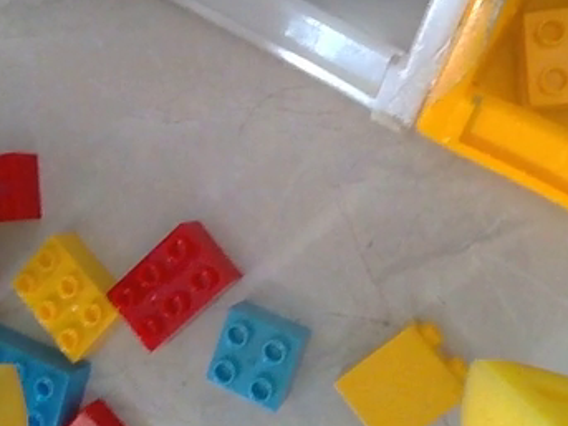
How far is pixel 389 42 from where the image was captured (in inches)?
10.28

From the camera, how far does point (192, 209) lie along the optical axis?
28.8 cm

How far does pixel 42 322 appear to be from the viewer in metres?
0.285

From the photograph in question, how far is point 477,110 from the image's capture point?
21.2 centimetres

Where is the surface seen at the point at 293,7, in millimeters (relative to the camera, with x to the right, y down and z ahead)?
(4, -73, 228)

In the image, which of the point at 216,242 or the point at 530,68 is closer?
the point at 530,68

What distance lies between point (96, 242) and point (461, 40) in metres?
0.188

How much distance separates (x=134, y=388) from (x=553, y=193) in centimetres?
19.4

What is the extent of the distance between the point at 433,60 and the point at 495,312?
0.347ft

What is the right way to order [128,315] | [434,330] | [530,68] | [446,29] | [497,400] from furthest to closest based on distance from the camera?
[128,315], [434,330], [530,68], [446,29], [497,400]

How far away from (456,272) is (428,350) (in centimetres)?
3.3

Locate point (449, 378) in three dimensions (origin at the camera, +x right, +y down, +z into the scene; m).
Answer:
(0.060, 0.060, 0.249)

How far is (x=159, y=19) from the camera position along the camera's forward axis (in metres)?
0.289

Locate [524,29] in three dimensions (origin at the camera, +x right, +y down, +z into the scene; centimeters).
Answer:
(8.1, -6.2, 22.1)

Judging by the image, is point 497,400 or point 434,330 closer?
point 497,400

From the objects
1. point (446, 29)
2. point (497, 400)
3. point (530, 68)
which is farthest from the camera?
point (530, 68)

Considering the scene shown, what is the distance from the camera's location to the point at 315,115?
273mm

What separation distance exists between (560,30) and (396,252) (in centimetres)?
10.2

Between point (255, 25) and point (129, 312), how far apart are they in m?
0.130

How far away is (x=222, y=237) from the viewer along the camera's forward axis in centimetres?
28.5

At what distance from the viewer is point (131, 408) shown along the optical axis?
298mm

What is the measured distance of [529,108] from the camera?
0.225m

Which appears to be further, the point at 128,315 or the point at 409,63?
the point at 128,315
